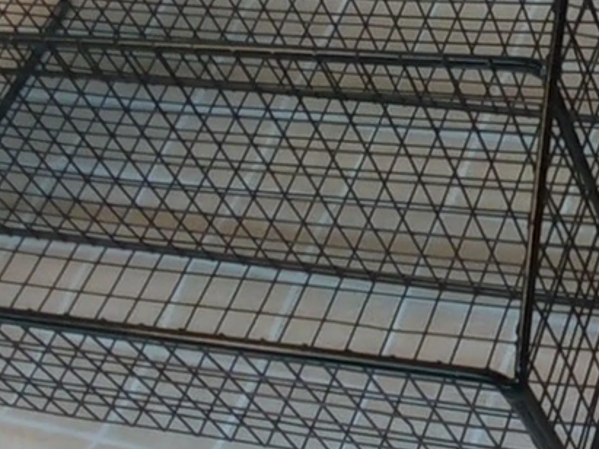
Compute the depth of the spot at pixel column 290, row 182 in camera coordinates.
22.5 inches
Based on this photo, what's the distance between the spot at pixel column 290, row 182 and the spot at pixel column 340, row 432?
4.9 inches
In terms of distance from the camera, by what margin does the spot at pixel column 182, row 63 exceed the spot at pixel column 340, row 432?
6.3 inches
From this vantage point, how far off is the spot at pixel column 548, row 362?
17.7 inches
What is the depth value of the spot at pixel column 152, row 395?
21.4 inches
